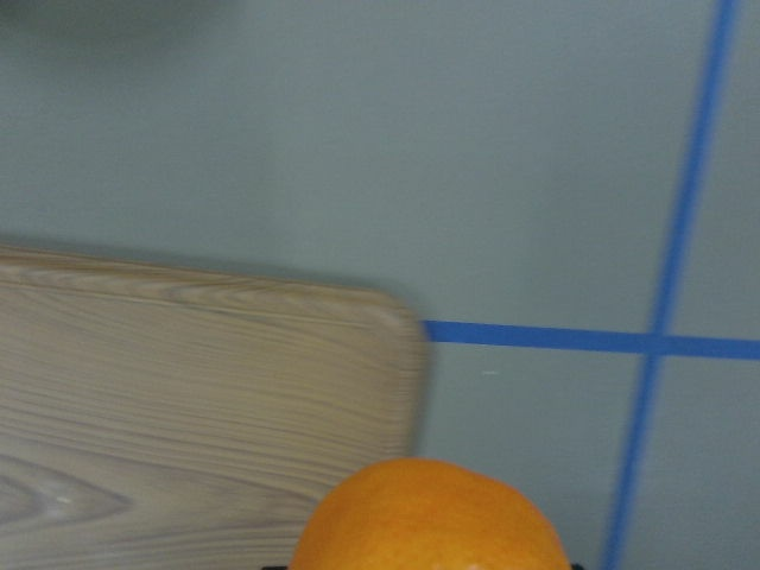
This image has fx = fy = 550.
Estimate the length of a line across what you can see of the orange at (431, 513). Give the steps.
Actual size ≈ 5.6 cm
Edges: (314, 513), (542, 513)
Apparent size = 542 - 314 = 228 px
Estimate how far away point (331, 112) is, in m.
0.24
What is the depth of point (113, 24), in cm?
22.7
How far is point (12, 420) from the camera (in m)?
0.24
